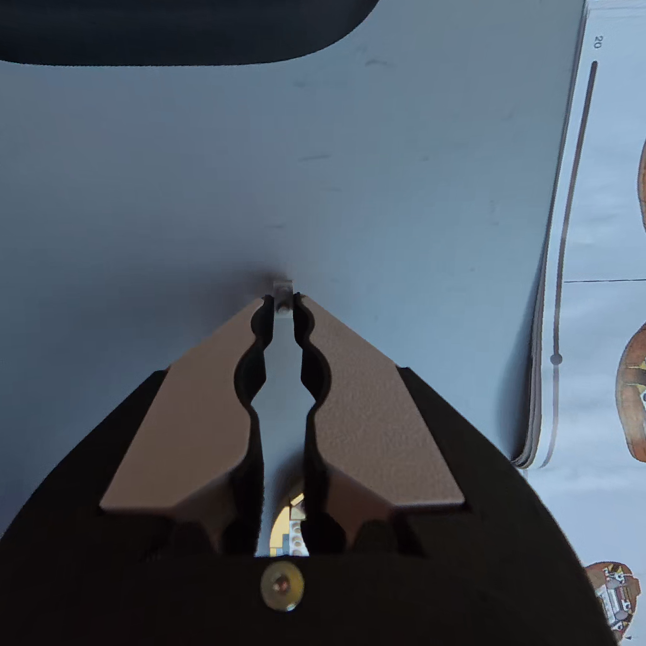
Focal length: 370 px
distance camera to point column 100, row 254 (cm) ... 14.9
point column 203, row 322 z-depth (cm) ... 16.1
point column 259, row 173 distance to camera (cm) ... 14.8
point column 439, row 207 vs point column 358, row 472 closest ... point column 358, row 472
